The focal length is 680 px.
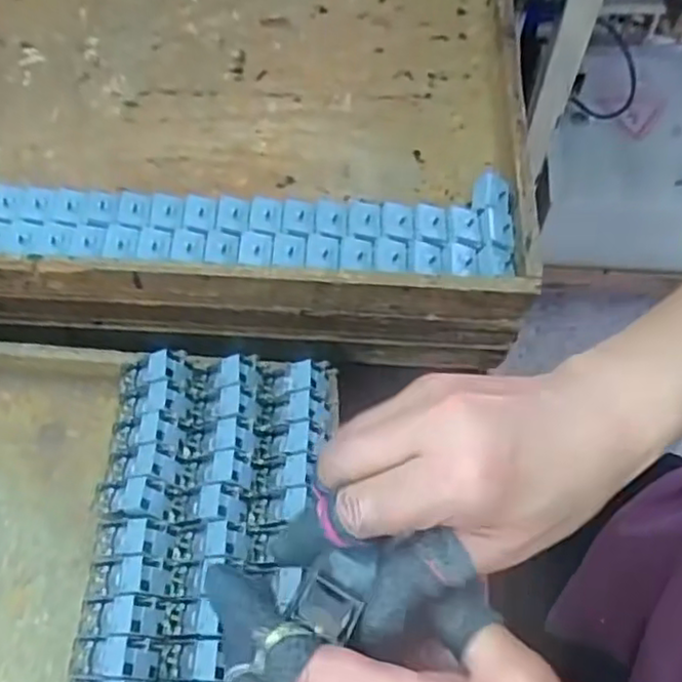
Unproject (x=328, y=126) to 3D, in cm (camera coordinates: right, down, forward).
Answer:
(-1.1, -17.3, 57.4)

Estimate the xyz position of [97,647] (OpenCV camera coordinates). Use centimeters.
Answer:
(-14.8, 18.7, 39.5)

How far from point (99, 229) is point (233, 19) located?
26.6 cm

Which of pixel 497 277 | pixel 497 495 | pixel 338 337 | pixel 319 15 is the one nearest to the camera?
pixel 497 495

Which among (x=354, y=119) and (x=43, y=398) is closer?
(x=43, y=398)

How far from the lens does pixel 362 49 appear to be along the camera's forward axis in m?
0.622

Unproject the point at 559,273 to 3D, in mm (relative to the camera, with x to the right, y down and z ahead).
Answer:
(390, -117, 1258)

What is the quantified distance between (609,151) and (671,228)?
0.164 metres

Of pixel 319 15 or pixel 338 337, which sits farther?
pixel 319 15

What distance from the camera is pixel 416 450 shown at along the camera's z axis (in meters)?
0.254

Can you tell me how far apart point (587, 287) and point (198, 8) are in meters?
0.885

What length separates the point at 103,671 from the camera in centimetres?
37.2

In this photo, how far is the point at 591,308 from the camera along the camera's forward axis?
133.6 centimetres

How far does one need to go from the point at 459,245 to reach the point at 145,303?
0.228 m

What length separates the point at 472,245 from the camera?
490 millimetres

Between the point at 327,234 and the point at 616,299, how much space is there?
98.9 centimetres

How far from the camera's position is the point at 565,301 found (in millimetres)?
1326

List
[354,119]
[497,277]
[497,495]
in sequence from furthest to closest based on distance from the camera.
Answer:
[354,119], [497,277], [497,495]

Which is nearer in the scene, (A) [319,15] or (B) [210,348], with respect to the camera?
(B) [210,348]

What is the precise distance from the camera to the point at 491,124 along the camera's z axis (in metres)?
0.568

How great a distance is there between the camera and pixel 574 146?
47.26 inches

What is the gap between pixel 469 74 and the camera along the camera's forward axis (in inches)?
23.88

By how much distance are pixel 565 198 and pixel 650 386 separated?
0.951m
